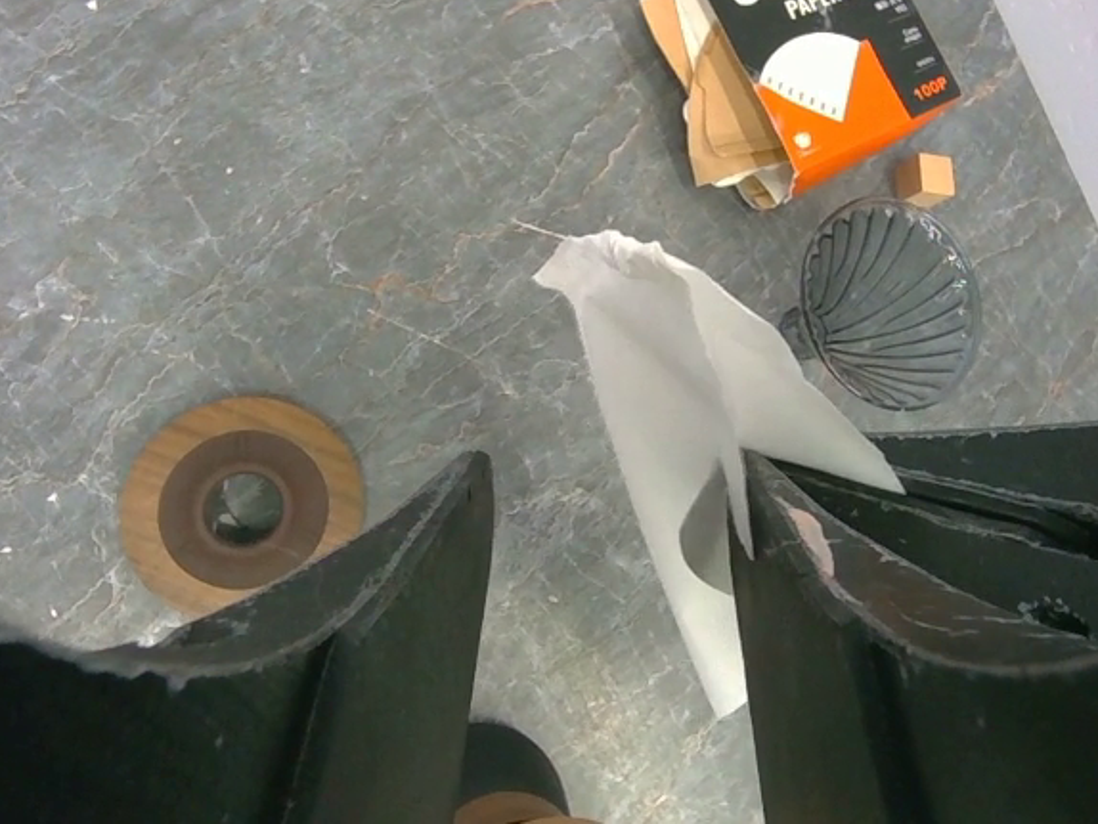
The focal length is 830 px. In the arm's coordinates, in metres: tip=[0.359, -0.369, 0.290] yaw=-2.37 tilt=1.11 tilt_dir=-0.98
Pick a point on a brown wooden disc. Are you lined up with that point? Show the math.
Brown wooden disc: pixel (241, 433)
Where the gripper would land if it went straight down: (421, 510)
Error right in the image ≈ -0.082 m
Error up in the image ≈ 0.034 m
Image right, in the arm's axes = (cos(yaw), sin(yaw)) = (cos(-2.37), sin(-2.37)) = (-0.717, -0.697)
Image up, in the arm's axes = (-sin(yaw), cos(yaw)) = (0.697, -0.717)
Move = error right × image right + error up × image up = -0.082 × (-0.717, -0.697) + 0.034 × (0.697, -0.717) = (0.082, 0.033) m
New position = tip + move = (0.359, -0.369) + (0.082, 0.033) = (0.441, -0.336) m
Distance to move = √(0.082² + 0.033²) = 0.088 m
Lined up (within 0.02 m)? 0.088 ≥ 0.02, so no
